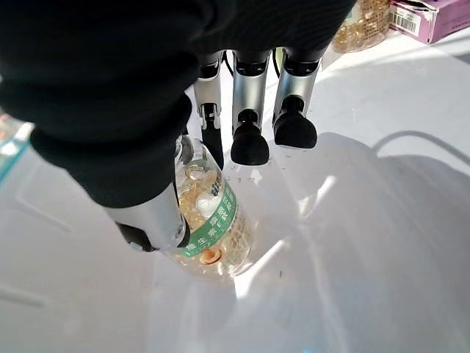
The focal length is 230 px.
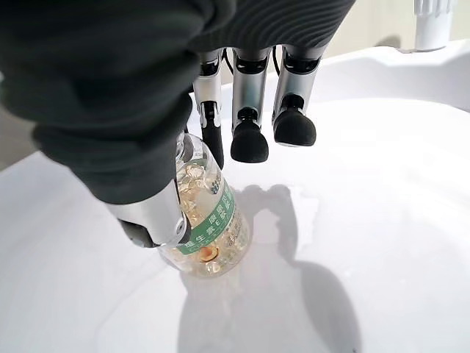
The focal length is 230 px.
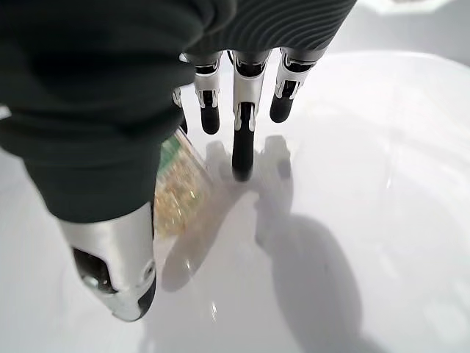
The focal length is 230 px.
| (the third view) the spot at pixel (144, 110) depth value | 5.4 centimeters. |
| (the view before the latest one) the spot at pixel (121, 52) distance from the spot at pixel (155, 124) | 1.6 centimeters. |
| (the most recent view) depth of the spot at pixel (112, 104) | 4.9 centimeters. |
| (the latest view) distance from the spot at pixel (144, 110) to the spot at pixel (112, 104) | 0.7 centimeters. |
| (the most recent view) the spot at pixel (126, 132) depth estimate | 5.4 centimeters. |
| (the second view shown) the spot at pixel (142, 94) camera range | 4.8 centimeters. |
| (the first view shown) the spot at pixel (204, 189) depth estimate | 11.6 centimeters. |
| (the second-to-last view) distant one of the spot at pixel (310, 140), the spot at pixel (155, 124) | The spot at pixel (310, 140). |
